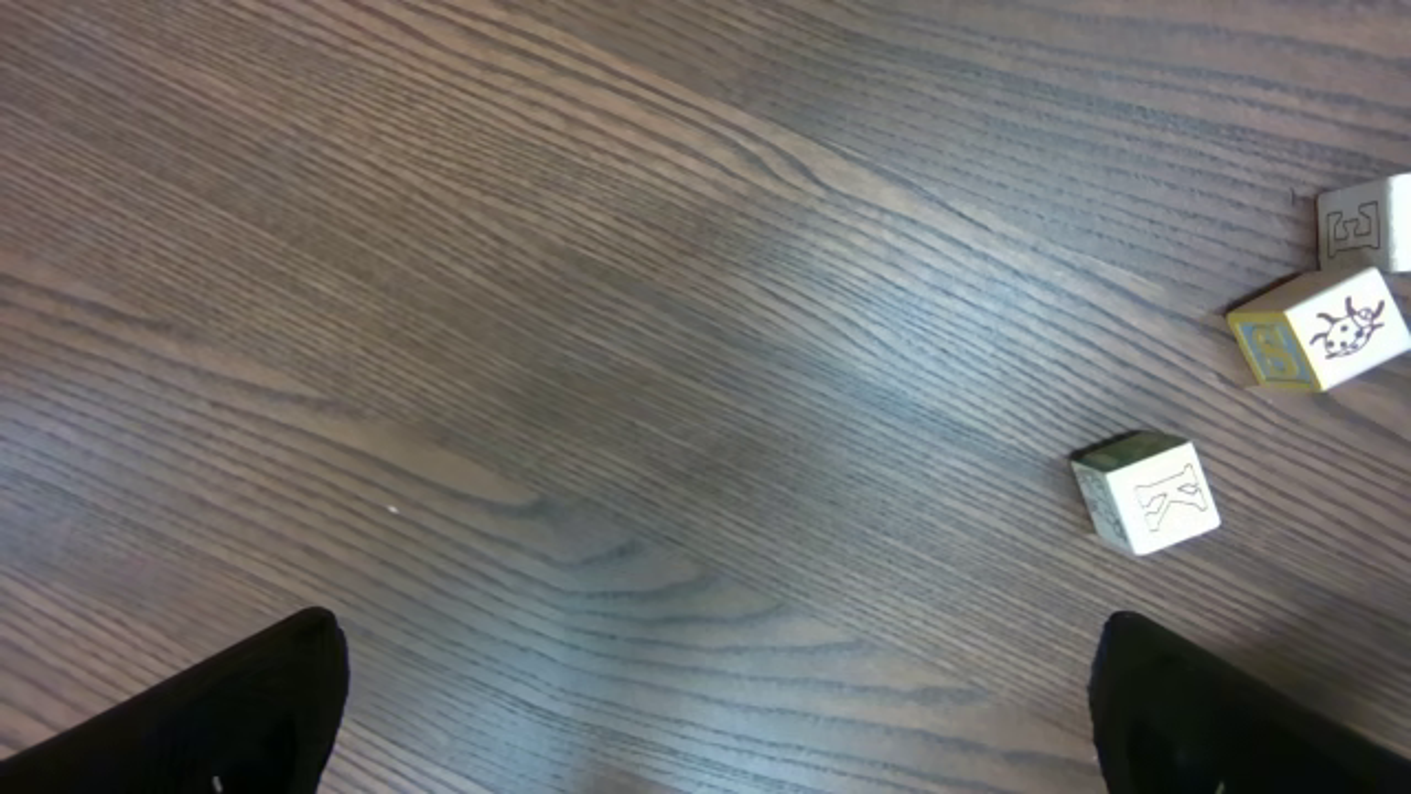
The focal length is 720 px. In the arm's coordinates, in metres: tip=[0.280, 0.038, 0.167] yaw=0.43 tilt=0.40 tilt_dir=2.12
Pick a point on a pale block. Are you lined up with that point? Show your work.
Pale block: at (1363, 212)
Where the gripper would land: (728, 461)
Error right in the picture ~ 0.206 m
Error up in the picture ~ 0.088 m
Picture right, in the arm's axes = (cos(yaw), sin(yaw)) = (cos(0.43), sin(0.43)) = (0.909, 0.417)
Picture up, in the arm's axes = (-sin(yaw), cos(yaw)) = (-0.417, 0.909)
Move = error right * picture right + error up * picture up = 0.206 * (0.909, 0.417) + 0.088 * (-0.417, 0.909) = (0.151, 0.166) m
New position = tip + move = (0.280, 0.038) + (0.151, 0.166) = (0.431, 0.204) m
Distance to move = sqrt(0.151**2 + 0.166**2) = 0.224 m
Lined up (within 0.02 m)? 0.224 >= 0.02, so no
